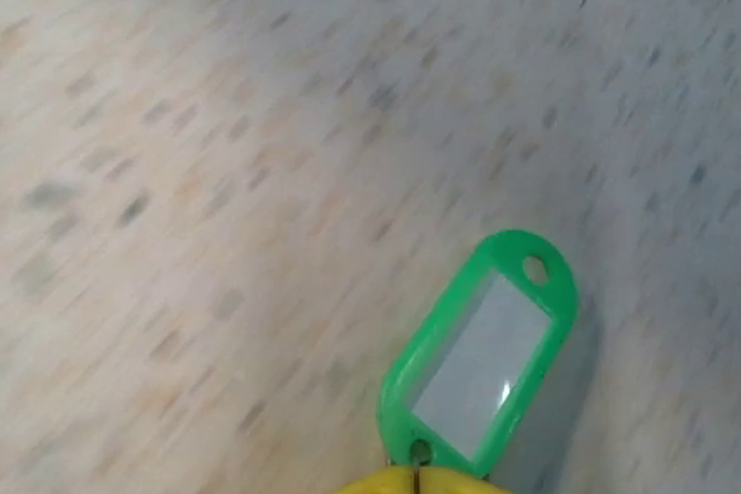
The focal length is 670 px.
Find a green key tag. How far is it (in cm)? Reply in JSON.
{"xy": [459, 392], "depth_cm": 10.7}
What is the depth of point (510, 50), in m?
0.128
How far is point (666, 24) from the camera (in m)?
0.149
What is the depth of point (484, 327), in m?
0.111
